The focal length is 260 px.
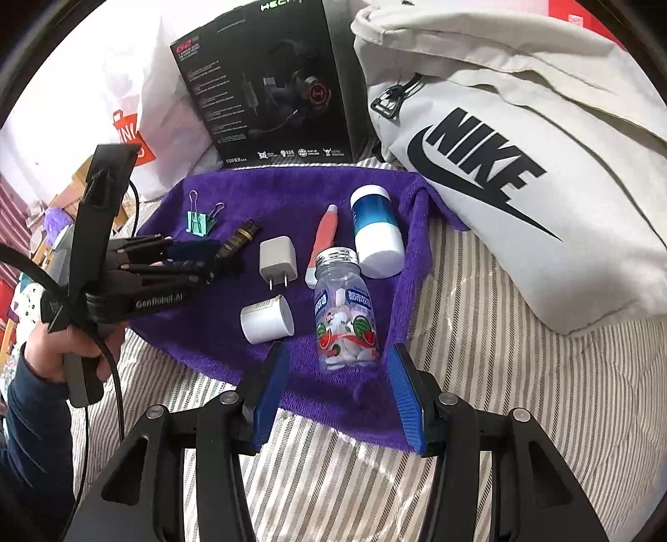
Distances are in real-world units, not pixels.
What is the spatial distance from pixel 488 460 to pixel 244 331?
190mm

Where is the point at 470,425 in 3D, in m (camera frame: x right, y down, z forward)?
(0.039, 0.043, 0.061)

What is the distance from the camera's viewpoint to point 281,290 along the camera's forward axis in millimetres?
208

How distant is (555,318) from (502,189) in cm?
10.2

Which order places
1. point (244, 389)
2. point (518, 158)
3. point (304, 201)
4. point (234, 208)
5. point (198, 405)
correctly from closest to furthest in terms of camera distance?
point (244, 389), point (518, 158), point (198, 405), point (304, 201), point (234, 208)

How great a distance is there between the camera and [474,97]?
12.9 centimetres

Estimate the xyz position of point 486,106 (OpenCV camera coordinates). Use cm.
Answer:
(10.1, -12.1, 12.2)

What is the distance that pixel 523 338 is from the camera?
15.4 centimetres

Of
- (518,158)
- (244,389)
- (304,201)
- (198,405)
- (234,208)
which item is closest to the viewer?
(244,389)

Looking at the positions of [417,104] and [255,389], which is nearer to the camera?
[255,389]

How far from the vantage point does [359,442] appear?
14.2 cm

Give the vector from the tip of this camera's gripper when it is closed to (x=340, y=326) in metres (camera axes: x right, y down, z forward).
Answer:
(0.000, -0.012, 0.013)

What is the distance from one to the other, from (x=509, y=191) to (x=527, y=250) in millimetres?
40

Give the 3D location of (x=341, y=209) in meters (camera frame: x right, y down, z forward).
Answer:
(0.003, -0.071, 0.241)

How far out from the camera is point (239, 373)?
14.8 centimetres

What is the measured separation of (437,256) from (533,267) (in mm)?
86

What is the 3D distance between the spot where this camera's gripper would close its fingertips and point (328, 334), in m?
0.019

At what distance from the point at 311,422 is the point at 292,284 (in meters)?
0.110

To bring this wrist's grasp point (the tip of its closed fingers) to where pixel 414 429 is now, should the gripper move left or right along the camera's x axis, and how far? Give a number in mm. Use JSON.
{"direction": "right", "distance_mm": 24}

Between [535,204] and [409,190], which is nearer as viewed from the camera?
[535,204]

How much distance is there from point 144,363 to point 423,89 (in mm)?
374

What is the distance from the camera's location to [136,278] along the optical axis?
128mm

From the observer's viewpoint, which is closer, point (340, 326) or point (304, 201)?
point (340, 326)

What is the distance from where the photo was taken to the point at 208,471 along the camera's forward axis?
44 millimetres

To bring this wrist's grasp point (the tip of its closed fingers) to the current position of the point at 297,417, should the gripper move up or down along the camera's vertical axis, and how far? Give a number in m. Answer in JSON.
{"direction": "down", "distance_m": 0.055}

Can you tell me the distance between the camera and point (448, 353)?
0.535 feet

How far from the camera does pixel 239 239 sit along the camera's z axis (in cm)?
23.6
